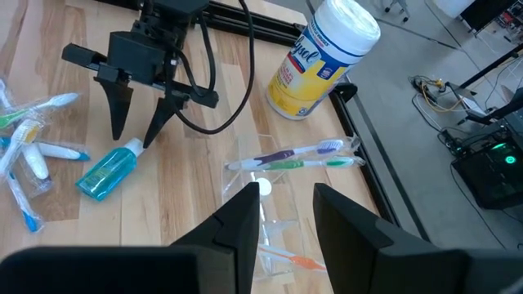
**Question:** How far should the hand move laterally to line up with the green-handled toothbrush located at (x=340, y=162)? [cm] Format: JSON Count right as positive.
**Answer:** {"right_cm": 8}

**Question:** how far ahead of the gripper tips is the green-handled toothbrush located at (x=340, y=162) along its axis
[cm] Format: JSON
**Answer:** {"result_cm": 18}

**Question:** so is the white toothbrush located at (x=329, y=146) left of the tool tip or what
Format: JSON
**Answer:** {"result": false}

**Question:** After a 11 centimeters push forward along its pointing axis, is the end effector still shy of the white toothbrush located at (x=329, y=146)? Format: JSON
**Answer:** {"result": true}

